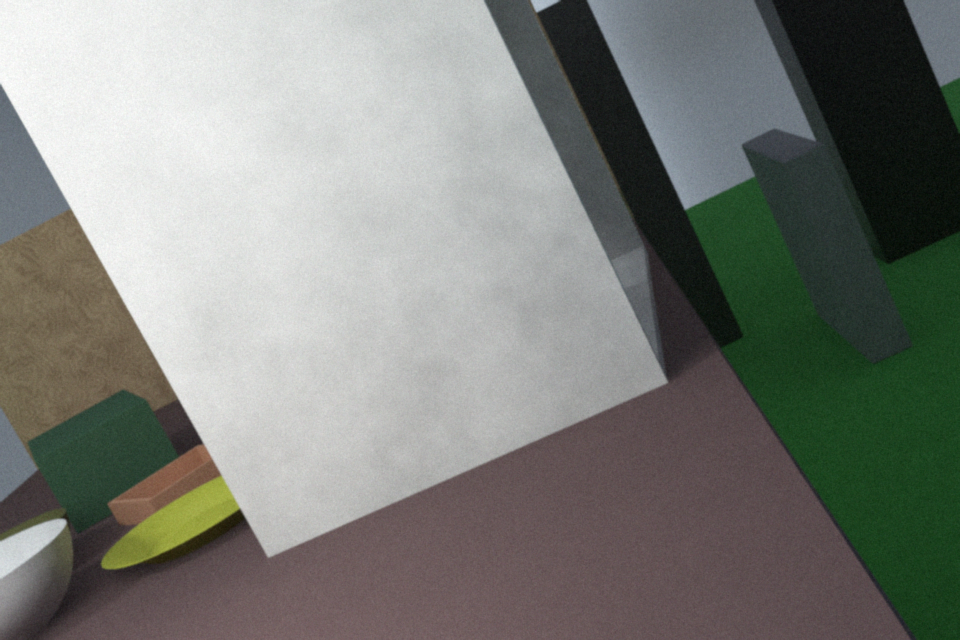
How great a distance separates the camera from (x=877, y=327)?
108.41 inches

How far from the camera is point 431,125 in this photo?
31.52 inches

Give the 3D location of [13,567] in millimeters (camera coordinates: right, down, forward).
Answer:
(-406, 215, 1081)

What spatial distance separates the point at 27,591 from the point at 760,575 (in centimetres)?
64.1

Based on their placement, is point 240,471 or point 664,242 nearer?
point 240,471

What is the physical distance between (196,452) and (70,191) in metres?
0.512

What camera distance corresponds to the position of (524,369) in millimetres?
834

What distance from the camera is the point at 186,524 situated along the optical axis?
108.7 cm

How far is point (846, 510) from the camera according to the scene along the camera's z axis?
2.188 meters

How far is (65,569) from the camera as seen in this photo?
99.4 centimetres

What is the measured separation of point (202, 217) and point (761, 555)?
45.8cm

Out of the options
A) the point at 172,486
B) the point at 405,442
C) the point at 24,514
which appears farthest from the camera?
the point at 24,514

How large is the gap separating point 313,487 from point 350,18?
1.054 feet

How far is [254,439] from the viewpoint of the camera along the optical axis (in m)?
0.866

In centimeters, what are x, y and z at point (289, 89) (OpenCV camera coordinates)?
(-12.3, -14.9, 80.4)

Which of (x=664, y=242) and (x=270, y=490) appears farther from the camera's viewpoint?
(x=664, y=242)

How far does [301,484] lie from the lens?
34.29 inches
